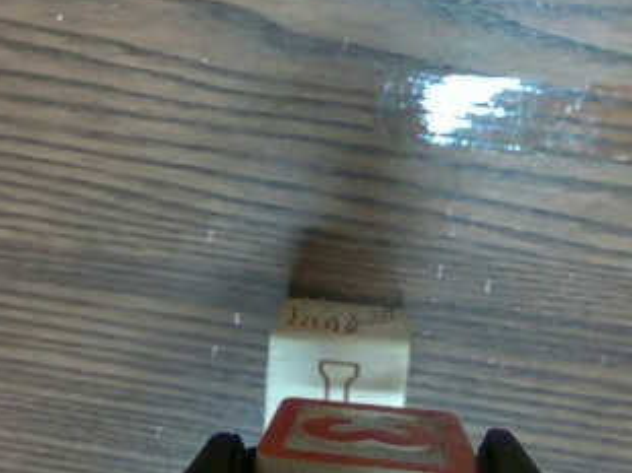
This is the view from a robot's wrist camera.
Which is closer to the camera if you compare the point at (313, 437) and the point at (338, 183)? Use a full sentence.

Of the point at (313, 437) and the point at (338, 183), the one in front from the camera's view is the point at (313, 437).

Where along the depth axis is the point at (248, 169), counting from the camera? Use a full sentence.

The point at (248, 169) sits 168 millimeters from the camera.

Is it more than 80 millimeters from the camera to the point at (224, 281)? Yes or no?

Yes

